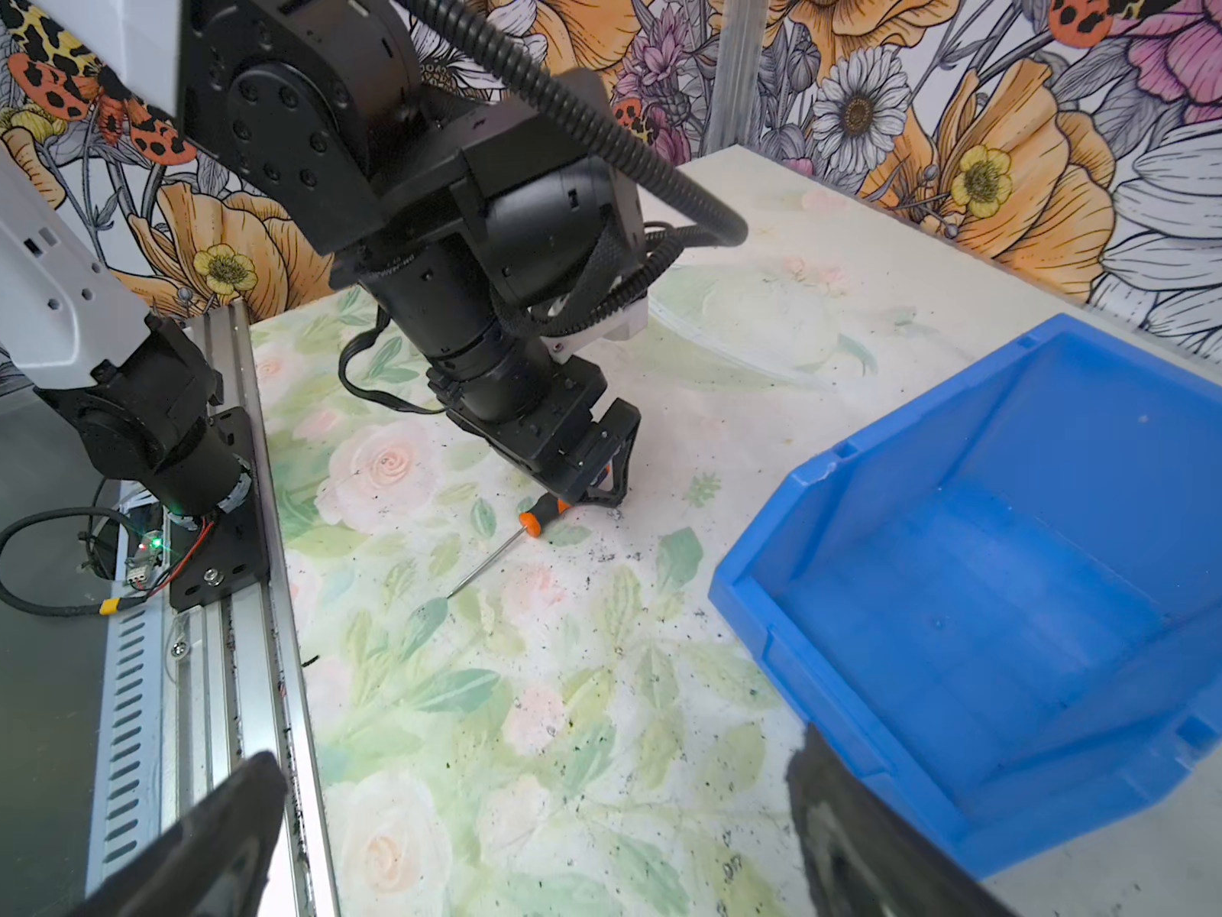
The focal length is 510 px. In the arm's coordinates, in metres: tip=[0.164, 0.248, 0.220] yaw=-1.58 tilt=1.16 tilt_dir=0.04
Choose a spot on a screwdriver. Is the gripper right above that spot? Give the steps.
Screwdriver: at (543, 513)
Going straight down, the gripper lands at: (584, 874)
Gap right in the picture: about -0.016 m
Gap up in the picture: about 0.204 m
Picture right, in the arm's axes = (cos(yaw), sin(yaw)) = (cos(-1.58), sin(-1.58)) = (-0.009, -1.000)
Picture up, in the arm's axes = (-sin(yaw), cos(yaw)) = (1.000, -0.009)
Move = gap right * picture right + gap up * picture up = -0.016 * (-0.009, -1.000) + 0.204 * (1.000, -0.009) = (0.204, 0.014) m
New position = tip + move = (0.164, 0.248) + (0.204, 0.014) = (0.368, 0.262) m
Length of the move = sqrt(0.204^2 + 0.014^2) = 0.204 m
Lined up (within 0.02 m)? 0.204 >= 0.02, so no
